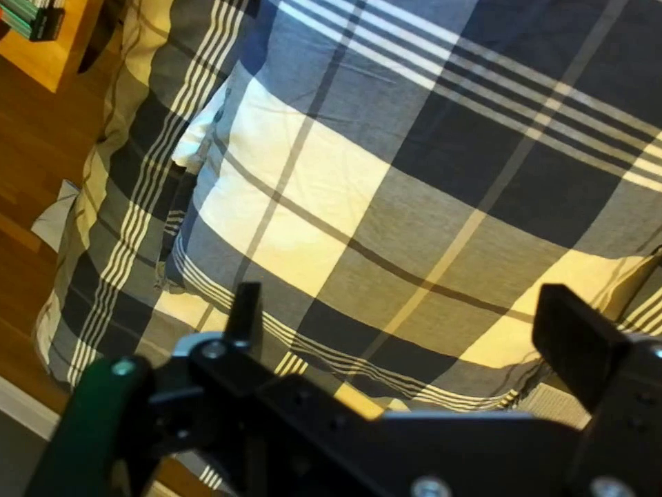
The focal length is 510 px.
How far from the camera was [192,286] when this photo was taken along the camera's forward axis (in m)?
0.57

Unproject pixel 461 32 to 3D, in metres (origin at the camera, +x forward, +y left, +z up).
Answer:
(0.335, -0.084, 0.140)

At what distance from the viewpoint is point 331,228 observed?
428 millimetres

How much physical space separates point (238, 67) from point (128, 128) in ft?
1.10

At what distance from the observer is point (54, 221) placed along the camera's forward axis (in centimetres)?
155.5

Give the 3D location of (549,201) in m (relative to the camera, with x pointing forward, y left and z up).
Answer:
(0.369, -0.154, 0.033)

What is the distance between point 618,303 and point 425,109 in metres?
0.43

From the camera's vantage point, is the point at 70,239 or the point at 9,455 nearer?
the point at 70,239

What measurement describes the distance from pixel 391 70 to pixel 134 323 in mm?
629

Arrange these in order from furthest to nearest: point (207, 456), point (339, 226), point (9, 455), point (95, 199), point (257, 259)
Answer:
point (9, 455) > point (95, 199) > point (257, 259) > point (339, 226) > point (207, 456)

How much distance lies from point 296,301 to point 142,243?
0.36 meters

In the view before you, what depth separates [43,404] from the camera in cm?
202.9

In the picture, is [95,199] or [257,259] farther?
[95,199]

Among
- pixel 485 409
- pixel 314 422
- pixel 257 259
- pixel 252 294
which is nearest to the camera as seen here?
pixel 314 422

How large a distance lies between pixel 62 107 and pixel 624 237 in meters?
1.47

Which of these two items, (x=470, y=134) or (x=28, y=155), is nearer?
(x=470, y=134)

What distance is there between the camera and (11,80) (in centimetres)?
141.2

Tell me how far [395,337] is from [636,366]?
1.213 ft

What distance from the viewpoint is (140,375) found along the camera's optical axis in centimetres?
10.3

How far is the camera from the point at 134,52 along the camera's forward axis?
0.69 meters

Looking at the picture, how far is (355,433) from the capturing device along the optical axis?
0.08 metres

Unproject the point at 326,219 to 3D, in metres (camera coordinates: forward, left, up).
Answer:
(0.426, 0.004, 0.025)

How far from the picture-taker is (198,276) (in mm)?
545
